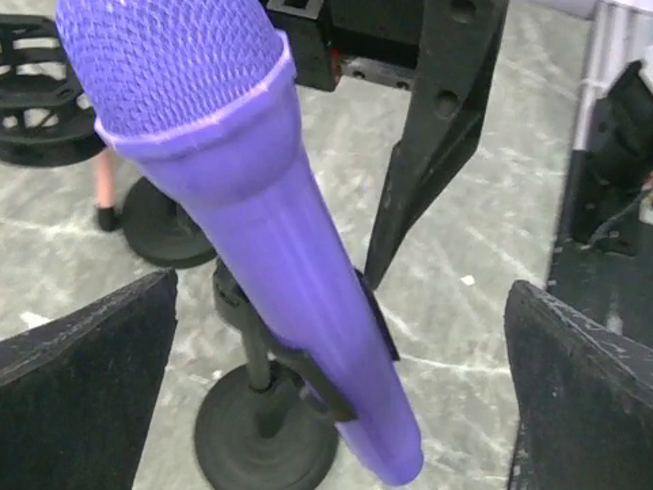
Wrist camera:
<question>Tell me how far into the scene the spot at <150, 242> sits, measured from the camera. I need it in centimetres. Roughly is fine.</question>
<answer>54 centimetres.</answer>
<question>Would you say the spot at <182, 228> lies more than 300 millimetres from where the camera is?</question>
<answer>Yes.</answer>
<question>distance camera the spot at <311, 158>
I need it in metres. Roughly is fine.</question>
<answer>0.61 metres.</answer>
